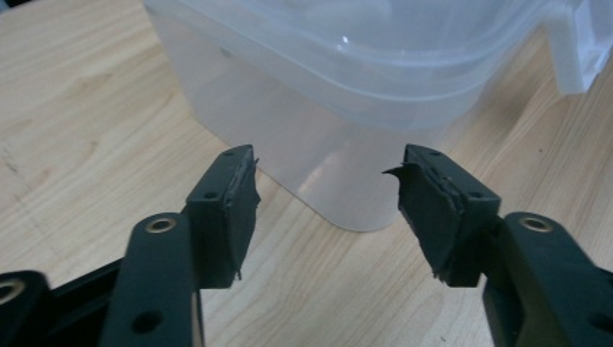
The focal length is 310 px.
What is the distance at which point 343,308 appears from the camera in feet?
0.497

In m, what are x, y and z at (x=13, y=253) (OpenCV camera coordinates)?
(-0.159, 0.043, 0.169)

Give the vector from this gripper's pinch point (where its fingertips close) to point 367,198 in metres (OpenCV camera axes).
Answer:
(0.019, 0.010, 0.038)

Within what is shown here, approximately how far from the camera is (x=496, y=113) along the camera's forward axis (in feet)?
0.751

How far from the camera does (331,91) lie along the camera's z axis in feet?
0.345

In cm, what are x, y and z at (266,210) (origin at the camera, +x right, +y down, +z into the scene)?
(-2.3, 2.1, 18.3)

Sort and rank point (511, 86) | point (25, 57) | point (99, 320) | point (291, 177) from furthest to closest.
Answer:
point (25, 57), point (511, 86), point (291, 177), point (99, 320)

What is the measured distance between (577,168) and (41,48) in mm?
437

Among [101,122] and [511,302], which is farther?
[101,122]

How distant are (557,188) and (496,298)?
0.167 m

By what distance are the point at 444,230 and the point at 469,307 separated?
99 mm

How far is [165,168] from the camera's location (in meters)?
0.202

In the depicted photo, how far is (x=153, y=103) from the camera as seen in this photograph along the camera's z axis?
9.36 inches

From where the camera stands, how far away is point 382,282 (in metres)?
0.159

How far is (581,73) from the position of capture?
162 millimetres

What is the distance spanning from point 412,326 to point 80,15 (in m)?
0.402

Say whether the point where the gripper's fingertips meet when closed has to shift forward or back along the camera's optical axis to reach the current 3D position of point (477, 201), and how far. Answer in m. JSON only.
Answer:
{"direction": "back", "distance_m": 0.040}

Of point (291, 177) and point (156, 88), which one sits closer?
point (291, 177)

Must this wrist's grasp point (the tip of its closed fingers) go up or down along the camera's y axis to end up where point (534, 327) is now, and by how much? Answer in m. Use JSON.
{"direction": "down", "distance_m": 0.025}

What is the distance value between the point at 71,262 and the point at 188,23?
0.454 feet

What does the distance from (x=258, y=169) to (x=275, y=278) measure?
0.070 m

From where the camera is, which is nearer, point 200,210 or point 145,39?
point 200,210

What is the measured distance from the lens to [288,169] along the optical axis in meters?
0.174

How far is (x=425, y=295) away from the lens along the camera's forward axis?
0.508 feet

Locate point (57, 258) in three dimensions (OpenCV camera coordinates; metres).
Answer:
(-0.134, 0.045, 0.168)

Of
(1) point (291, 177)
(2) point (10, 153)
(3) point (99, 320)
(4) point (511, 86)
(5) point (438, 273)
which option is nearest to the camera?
(3) point (99, 320)

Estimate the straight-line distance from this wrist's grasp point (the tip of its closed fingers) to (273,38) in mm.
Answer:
55
